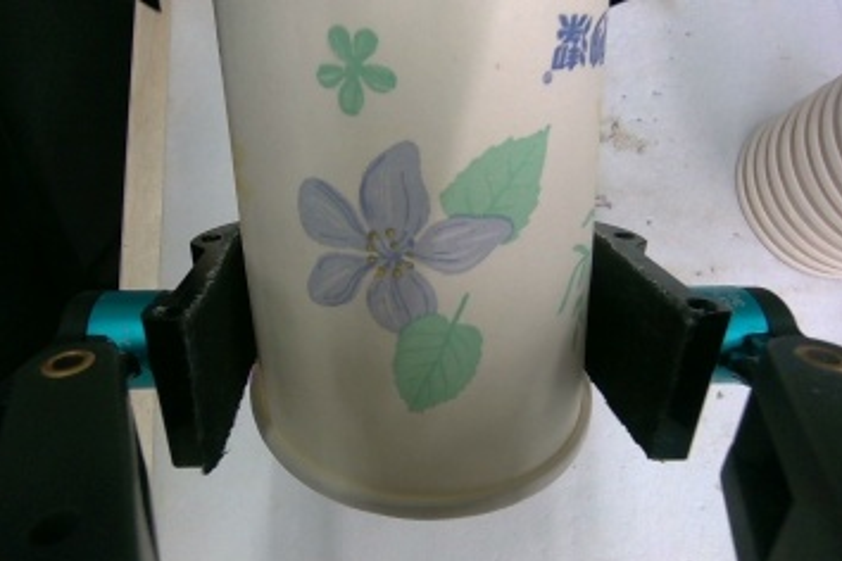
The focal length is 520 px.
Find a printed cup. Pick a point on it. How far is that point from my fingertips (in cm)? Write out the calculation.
Where the fingertips would meet: pixel (411, 314), depth ≈ 11.2 cm
Printed cup: pixel (415, 108), depth ≈ 6.7 cm
Forward = object depth − fingertip depth = 6.7 − 11.2 = -4.5 cm
Right of the fingertips ≈ -0.3 cm
Down from the fingertips ≈ -3.0 cm
Total distance = √(forward² + right² + down²) = √((-4.5)² + (-0.3)² + (-3.0)²) = 5.4 cm
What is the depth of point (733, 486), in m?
0.073
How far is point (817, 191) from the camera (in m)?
0.181
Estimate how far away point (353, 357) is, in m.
0.080
